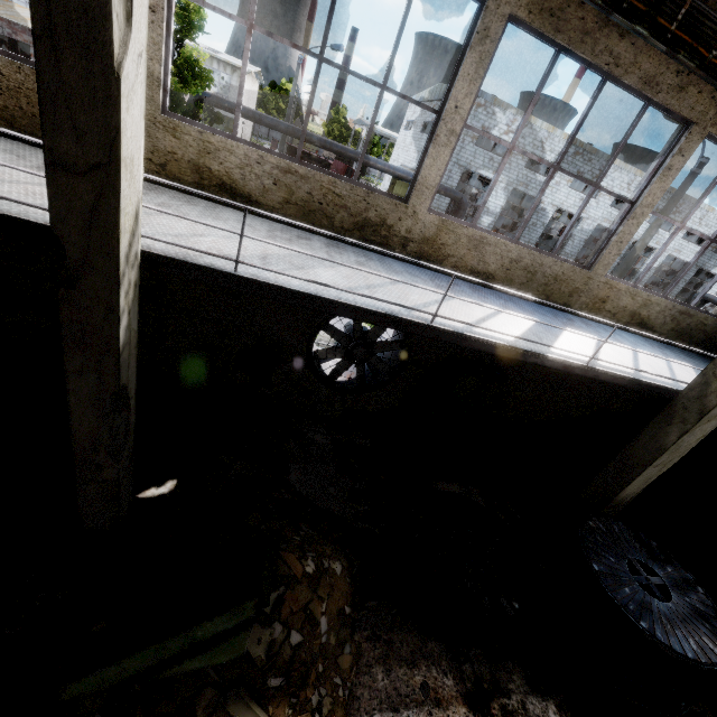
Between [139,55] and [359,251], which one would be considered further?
[359,251]

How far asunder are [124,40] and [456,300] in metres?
4.61

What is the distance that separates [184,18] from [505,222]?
4266 centimetres

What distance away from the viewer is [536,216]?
29.7 metres

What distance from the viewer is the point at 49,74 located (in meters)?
2.24

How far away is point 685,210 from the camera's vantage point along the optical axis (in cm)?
3125

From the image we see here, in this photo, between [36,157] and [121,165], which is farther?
[36,157]

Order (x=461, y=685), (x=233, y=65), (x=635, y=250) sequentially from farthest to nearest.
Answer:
1. (x=233, y=65)
2. (x=635, y=250)
3. (x=461, y=685)

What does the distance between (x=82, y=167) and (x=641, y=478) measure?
820cm

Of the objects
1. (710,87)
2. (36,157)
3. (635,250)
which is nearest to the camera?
(36,157)

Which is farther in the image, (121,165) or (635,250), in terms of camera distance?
(635,250)

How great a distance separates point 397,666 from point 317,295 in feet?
16.6

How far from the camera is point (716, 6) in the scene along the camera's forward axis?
16.5ft

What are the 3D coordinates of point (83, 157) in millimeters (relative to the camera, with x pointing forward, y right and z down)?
(2502, -1919, -1403)

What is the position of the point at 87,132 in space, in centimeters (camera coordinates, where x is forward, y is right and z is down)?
(243, -183, -153)

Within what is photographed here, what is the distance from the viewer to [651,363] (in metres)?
6.50

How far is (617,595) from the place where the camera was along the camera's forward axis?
484cm

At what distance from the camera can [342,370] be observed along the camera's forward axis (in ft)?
25.2

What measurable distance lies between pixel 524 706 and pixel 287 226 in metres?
7.83

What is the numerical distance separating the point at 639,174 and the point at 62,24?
38.1 meters

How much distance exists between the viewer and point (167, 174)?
5.23m

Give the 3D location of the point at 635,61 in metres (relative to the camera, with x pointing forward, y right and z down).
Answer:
(5.27, 4.07, -4.37)

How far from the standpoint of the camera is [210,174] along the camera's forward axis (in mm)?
5305
